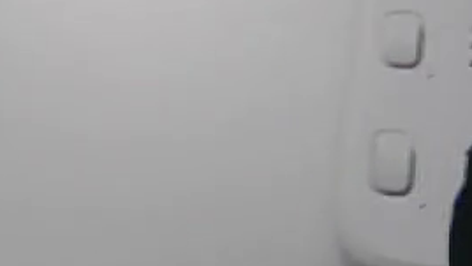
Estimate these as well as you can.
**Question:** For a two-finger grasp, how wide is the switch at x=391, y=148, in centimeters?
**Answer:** 1.2 centimeters

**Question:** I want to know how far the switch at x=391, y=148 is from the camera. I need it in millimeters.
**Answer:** 258 millimeters

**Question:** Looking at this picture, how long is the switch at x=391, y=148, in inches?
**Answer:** 0.7 inches

